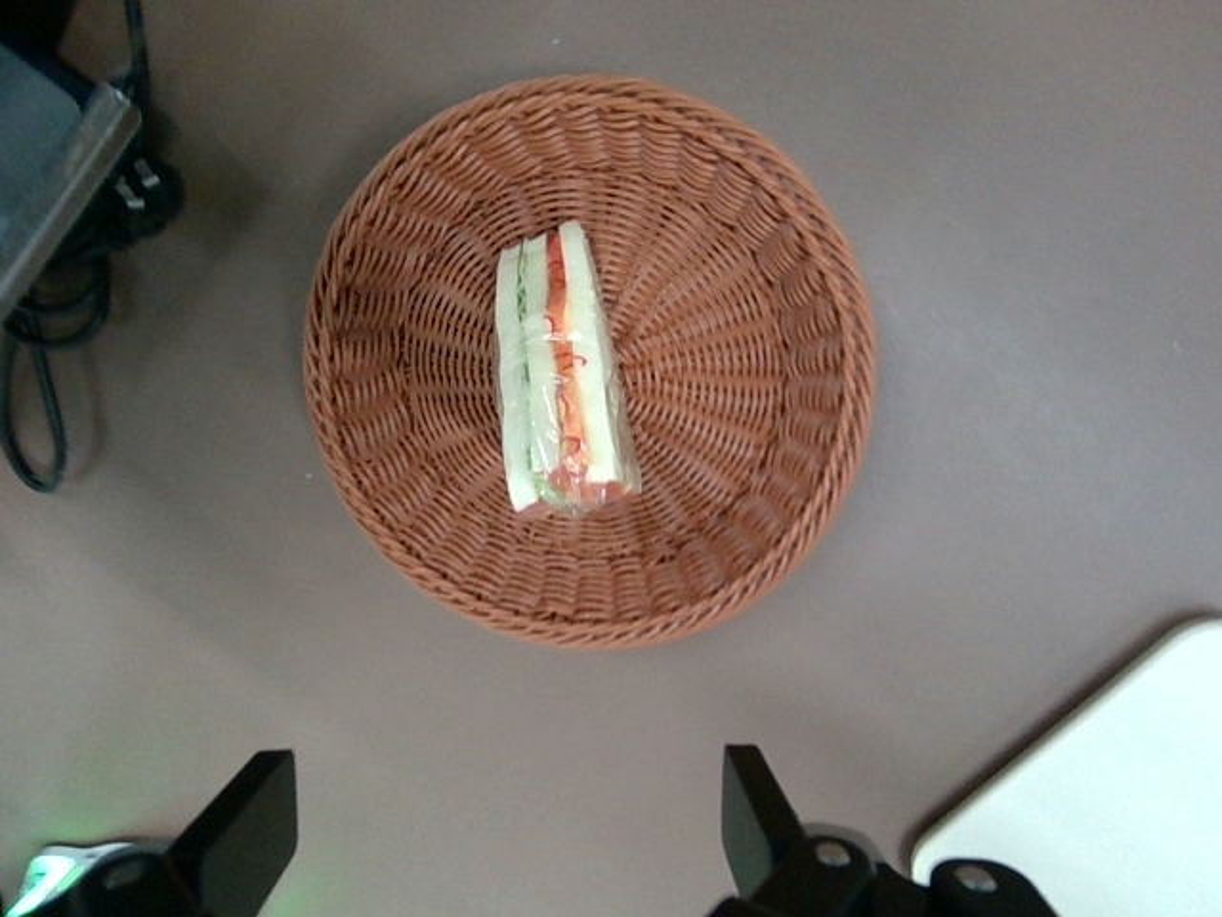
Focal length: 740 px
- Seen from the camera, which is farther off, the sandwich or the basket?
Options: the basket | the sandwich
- the basket
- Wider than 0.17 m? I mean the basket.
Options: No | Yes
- Yes
